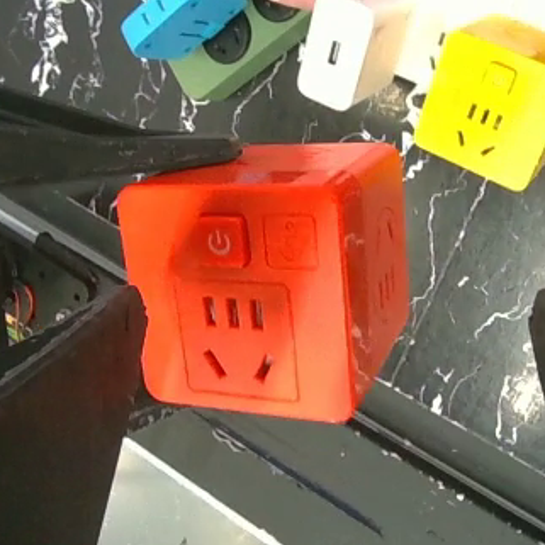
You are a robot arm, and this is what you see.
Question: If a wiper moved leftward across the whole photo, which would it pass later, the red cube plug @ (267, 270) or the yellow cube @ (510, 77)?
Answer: The red cube plug.

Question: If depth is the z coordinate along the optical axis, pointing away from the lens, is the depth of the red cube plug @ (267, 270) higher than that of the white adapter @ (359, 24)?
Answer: No.

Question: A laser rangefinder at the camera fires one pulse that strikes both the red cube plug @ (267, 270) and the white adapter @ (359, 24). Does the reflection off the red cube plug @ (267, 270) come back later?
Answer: No.

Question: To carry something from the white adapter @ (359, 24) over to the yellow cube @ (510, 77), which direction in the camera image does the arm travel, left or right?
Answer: Right.

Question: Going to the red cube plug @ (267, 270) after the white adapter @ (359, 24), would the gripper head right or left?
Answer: Left.

